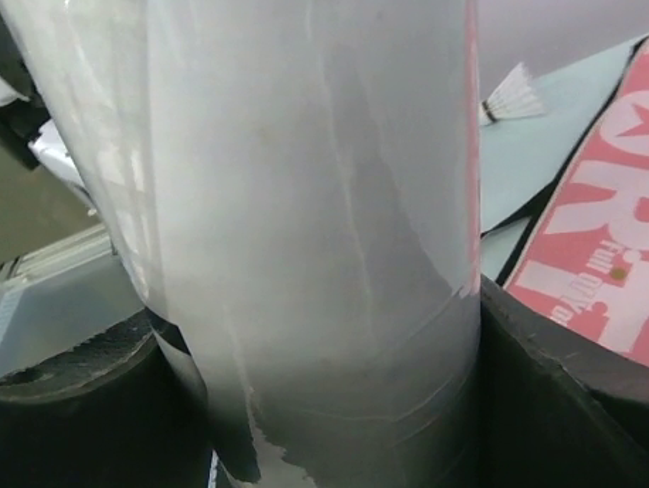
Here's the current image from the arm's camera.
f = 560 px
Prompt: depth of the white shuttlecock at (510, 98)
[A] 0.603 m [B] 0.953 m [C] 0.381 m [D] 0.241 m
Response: A

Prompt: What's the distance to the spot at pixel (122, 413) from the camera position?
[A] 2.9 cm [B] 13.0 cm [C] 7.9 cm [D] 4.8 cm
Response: C

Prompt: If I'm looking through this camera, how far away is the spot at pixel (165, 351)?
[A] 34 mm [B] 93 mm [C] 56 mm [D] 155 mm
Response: B

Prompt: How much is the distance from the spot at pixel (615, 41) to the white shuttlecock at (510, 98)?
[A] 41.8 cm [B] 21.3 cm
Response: B

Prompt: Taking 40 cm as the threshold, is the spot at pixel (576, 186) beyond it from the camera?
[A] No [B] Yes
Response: B

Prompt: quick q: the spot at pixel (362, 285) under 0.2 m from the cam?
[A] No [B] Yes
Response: B

